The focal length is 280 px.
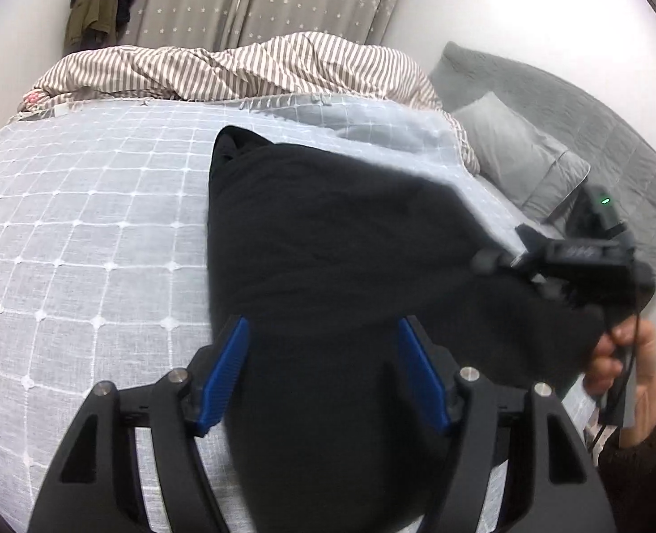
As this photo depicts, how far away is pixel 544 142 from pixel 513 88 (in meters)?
0.485

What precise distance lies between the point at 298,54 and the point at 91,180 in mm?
798

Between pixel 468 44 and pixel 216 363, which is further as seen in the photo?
pixel 468 44

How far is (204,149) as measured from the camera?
1.623 feet

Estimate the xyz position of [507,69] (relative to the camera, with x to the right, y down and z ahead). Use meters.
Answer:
(1.074, -1.146, 1.044)

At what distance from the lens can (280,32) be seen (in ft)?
5.097

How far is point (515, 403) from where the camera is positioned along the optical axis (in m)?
0.065

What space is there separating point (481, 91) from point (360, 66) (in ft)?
3.241

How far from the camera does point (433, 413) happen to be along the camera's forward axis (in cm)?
7.2

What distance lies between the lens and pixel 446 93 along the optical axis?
1.505 m

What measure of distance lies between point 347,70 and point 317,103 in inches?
8.40

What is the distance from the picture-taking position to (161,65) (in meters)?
0.571

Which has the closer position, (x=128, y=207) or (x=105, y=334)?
(x=105, y=334)

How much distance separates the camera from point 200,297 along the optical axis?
26.2 cm

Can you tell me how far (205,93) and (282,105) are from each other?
0.254m

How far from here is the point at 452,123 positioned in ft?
3.434

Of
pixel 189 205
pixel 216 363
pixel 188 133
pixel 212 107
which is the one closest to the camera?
pixel 216 363

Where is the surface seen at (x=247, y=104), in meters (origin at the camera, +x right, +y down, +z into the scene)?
(-0.248, -0.498, 0.719)

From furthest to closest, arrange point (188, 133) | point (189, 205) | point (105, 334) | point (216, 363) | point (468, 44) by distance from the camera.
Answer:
point (468, 44)
point (188, 133)
point (189, 205)
point (105, 334)
point (216, 363)

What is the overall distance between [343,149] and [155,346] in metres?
0.678

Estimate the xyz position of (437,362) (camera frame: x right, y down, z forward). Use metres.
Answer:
(0.038, 0.033, 0.085)

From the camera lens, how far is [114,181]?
340mm

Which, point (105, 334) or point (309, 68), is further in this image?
point (309, 68)
